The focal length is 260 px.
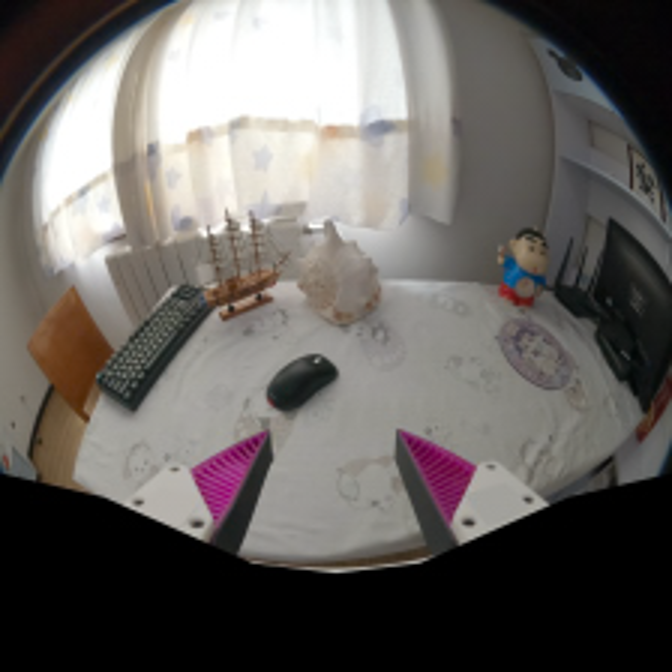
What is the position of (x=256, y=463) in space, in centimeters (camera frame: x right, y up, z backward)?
(-3.8, -6.1, -11.0)

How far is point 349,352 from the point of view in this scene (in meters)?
0.488

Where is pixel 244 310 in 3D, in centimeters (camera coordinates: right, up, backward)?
(-21.0, 5.6, -57.6)

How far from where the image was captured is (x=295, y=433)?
14.20 inches

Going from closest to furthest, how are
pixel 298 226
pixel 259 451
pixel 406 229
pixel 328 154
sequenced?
pixel 259 451
pixel 328 154
pixel 298 226
pixel 406 229

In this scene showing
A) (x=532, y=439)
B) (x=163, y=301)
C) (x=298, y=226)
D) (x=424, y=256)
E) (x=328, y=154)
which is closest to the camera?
(x=532, y=439)

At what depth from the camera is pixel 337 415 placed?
386 mm

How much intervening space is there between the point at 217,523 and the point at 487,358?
0.540 metres

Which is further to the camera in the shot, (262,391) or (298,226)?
(298,226)

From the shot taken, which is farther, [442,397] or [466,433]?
[442,397]

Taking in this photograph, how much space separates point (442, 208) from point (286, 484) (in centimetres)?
80.6

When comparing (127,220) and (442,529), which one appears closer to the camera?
(442,529)

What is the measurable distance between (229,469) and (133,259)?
1.029 meters

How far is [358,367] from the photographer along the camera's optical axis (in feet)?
1.508

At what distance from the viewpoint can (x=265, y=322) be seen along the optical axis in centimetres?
55.0

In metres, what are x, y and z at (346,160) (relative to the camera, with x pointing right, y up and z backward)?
(0.028, 0.474, -0.598)

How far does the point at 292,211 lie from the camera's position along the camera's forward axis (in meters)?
0.766

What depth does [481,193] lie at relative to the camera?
70.7 cm

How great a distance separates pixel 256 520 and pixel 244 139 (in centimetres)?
83.7

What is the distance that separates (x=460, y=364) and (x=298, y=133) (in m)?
0.759

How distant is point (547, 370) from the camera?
0.434 m

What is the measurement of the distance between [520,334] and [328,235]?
0.505 m

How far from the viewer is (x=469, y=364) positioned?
46.1 centimetres
